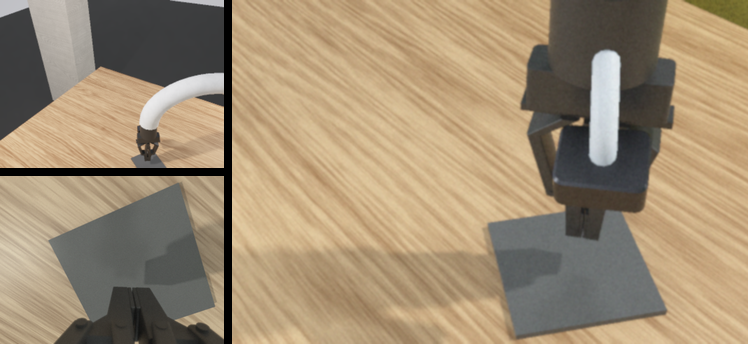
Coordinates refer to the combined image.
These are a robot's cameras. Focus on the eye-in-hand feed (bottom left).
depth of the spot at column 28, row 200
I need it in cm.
12.5
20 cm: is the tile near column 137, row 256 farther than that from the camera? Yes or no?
no
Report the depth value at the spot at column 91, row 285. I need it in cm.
13.6
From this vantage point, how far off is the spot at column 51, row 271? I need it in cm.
14.0
